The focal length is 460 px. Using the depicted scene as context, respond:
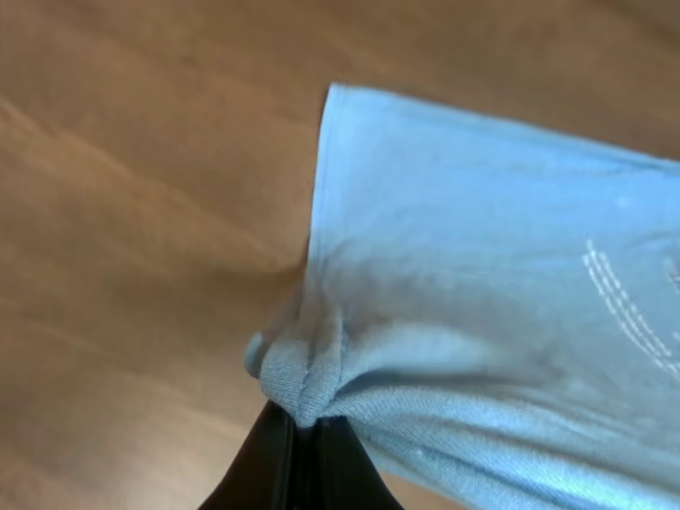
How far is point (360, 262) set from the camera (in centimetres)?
43.0

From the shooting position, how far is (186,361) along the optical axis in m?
0.421

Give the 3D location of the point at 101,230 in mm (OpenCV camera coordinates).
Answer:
(-224, -23, 417)

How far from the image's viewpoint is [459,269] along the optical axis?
434mm

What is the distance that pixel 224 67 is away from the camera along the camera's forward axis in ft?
1.426

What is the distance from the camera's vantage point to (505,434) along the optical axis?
406 mm

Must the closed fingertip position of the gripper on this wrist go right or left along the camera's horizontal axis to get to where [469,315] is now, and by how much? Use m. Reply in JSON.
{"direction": "right", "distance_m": 0.125}

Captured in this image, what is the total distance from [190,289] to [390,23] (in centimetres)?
32.2

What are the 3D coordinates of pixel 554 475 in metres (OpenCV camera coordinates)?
(0.181, 0.187, 0.400)

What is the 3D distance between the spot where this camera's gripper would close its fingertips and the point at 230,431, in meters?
0.366

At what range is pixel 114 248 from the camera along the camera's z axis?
0.417 m

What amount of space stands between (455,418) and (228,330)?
0.217 meters

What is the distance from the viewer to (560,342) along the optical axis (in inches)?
16.94

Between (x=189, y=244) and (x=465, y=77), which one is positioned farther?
(x=465, y=77)

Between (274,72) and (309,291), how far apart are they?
0.212 meters

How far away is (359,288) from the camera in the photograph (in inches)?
16.76

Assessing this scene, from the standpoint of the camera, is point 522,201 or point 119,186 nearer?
point 119,186

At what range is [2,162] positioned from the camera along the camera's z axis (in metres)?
0.409

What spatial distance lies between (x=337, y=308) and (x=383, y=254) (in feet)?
0.214

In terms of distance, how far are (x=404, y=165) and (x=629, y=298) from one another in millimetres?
242

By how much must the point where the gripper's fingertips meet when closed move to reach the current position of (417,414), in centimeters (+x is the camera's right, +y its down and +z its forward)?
(7.4, 10.4, 31.0)

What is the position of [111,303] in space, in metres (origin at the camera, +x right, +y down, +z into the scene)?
(-0.214, 0.046, 0.415)

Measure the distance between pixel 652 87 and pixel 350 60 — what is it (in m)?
0.304

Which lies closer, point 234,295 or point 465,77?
point 234,295

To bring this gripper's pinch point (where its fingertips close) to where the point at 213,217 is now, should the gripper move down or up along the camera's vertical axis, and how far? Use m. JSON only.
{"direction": "up", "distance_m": 0.069}
